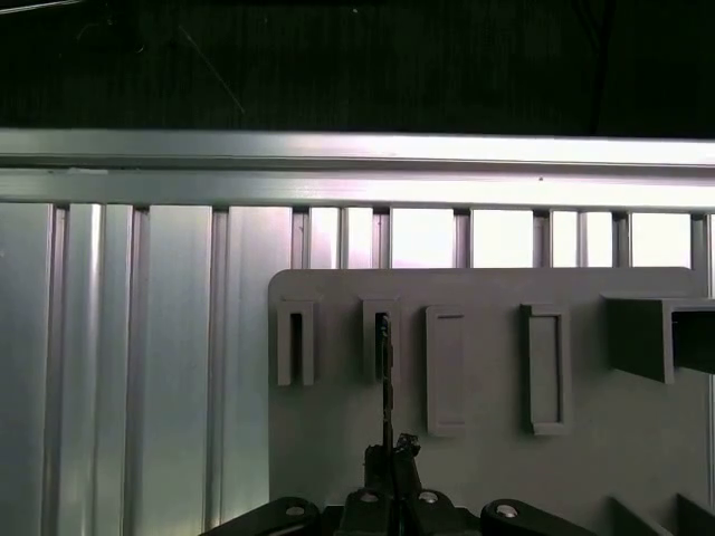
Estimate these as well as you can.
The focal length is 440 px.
Q1. How much distance separates the camera from pixel [406, 203]?
(1) 9 in (2) 17 in (3) 4 in
A1. (1) 9 in

Q2. From this vantage point, how far off is the tray located at [480, 470]?
(1) 5 in (2) 2 in (3) 8 in (4) 3 in
A2. (3) 8 in

Q3. Compute the depth of pixel [113, 95] in camera coordinates.
(1) 40 in (2) 106 in (3) 66 in
A3. (1) 40 in

Q4. Pixel [183, 117] or pixel [701, 300], farther from camera?
(1) pixel [701, 300] (2) pixel [183, 117]
A4. (2) pixel [183, 117]

